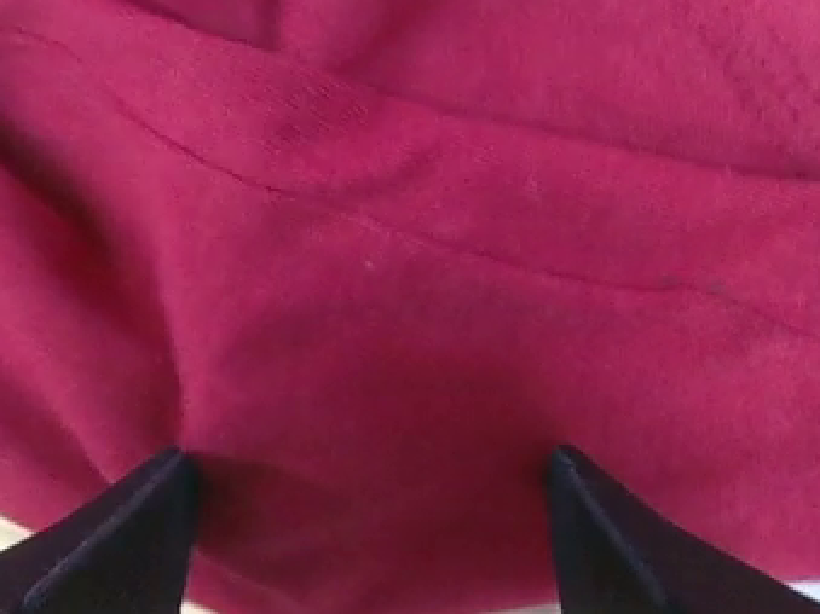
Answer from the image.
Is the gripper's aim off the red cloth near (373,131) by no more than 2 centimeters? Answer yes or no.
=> No.
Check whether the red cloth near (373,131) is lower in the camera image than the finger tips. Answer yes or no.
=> No.
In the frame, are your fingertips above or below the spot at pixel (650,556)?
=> Above.
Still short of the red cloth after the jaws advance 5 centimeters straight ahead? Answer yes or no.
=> No.
